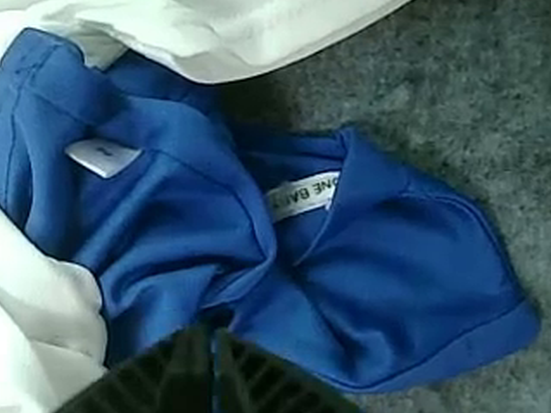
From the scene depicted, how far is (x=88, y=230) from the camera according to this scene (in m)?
0.21

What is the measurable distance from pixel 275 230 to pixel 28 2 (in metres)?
0.10

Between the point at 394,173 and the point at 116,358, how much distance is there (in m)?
0.10

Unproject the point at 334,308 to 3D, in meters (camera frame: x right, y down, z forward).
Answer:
(0.017, 0.030, 0.232)

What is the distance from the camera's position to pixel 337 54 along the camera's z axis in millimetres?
239

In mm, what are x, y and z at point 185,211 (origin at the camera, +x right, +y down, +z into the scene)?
(-25, 1, 213)

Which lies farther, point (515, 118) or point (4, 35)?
point (515, 118)

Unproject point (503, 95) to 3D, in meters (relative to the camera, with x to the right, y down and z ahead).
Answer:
(0.068, -0.033, 0.236)

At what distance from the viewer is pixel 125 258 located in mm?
210

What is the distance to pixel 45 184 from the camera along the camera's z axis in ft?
0.65

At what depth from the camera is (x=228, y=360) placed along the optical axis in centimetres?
12.5

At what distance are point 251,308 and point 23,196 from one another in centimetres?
7.2

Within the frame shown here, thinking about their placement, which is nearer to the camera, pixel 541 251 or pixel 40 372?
pixel 40 372

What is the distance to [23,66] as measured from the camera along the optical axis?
0.19 meters

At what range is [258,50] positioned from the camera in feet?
0.72

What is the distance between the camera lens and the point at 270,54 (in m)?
0.22

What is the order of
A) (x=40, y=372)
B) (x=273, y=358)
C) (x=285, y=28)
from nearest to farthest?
(x=273, y=358)
(x=40, y=372)
(x=285, y=28)

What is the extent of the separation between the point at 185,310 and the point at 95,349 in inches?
1.16

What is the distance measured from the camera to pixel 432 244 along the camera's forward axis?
0.775ft

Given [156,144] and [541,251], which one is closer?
[156,144]

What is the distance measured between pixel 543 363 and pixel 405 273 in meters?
0.05

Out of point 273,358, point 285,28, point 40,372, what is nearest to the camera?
point 273,358

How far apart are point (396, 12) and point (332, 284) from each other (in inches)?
3.28
